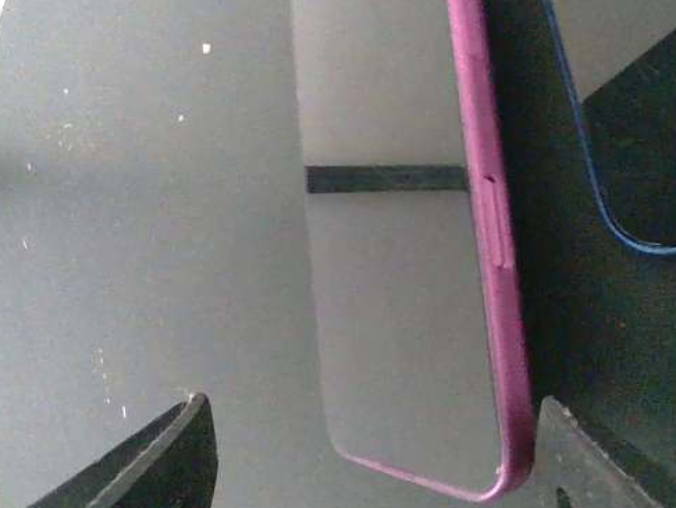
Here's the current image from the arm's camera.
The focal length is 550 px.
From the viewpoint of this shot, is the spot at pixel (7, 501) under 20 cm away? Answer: no
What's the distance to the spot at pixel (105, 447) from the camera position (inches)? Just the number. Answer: 11.4
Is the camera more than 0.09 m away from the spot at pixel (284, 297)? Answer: yes
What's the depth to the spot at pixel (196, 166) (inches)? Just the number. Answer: 8.9
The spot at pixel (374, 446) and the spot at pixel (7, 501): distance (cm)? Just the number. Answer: 41.7
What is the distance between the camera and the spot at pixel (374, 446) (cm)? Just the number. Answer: 13.6
